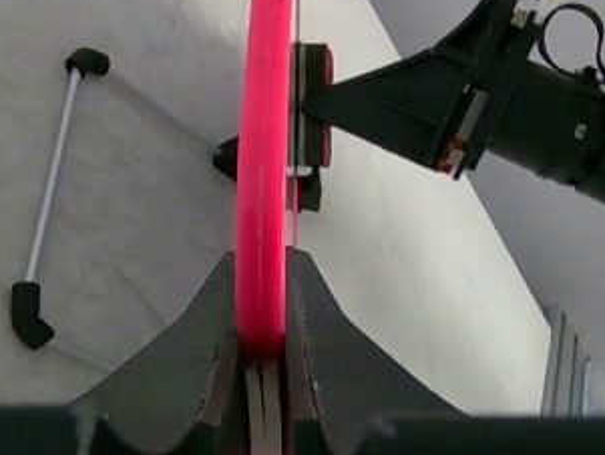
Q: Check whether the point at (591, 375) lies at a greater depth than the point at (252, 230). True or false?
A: true
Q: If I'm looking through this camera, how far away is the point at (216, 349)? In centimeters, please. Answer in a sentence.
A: The point at (216, 349) sits about 9.7 cm away.
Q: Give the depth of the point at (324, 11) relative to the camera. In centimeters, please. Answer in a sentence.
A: I'd say 66.8 cm.
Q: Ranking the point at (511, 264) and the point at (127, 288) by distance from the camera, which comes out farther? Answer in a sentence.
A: The point at (511, 264) sits farther back.
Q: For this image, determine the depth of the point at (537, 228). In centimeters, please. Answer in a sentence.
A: It's roughly 86.4 cm from the lens.
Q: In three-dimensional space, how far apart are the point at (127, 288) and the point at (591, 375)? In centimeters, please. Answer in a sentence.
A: They're about 68.2 cm apart.
